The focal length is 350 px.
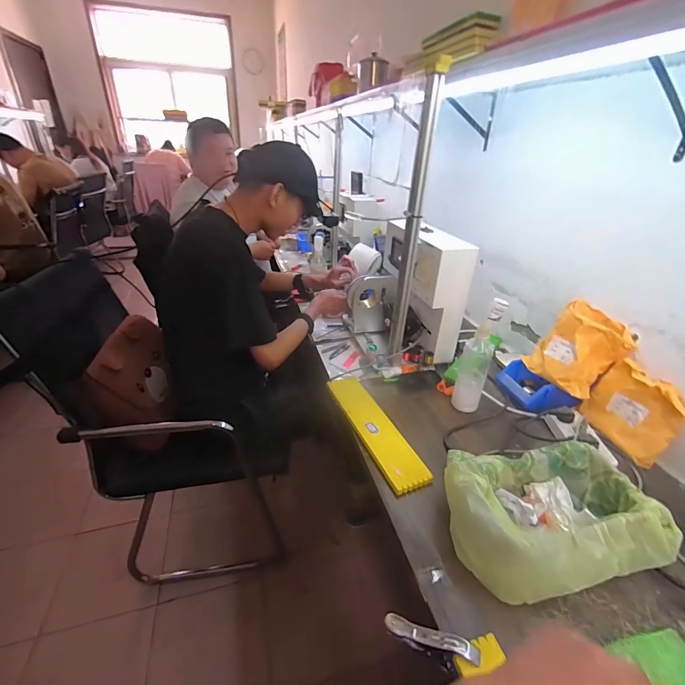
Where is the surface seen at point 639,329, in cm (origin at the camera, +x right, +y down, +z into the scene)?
(61.5, -2.7, 73.5)

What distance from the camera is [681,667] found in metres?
0.425

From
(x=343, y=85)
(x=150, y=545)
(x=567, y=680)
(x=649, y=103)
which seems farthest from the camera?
(x=343, y=85)

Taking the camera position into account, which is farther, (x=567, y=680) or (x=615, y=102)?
(x=615, y=102)

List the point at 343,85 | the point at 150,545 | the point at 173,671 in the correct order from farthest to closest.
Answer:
the point at 343,85 → the point at 150,545 → the point at 173,671

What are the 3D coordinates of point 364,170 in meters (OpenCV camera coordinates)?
(0.131, -1.020, 2.093)

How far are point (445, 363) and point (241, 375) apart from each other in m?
0.563

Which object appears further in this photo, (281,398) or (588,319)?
(281,398)

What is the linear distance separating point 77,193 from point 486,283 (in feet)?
8.032

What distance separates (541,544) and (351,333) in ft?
2.510

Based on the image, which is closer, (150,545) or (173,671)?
(173,671)

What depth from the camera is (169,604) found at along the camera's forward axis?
3.583 ft

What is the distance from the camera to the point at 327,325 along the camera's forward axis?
1.193 meters

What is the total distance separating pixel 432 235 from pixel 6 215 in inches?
95.68

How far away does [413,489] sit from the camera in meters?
0.647

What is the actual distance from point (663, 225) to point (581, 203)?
22.6 centimetres

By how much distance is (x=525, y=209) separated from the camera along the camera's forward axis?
3.620ft

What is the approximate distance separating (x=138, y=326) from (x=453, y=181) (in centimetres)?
113.1

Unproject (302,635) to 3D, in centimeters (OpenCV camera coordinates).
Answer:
(-11.4, 84.4, 101.8)

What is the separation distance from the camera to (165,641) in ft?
3.401

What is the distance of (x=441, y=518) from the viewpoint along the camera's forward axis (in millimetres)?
608

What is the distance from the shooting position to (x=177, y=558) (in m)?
1.223

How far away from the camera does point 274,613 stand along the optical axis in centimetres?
106.0
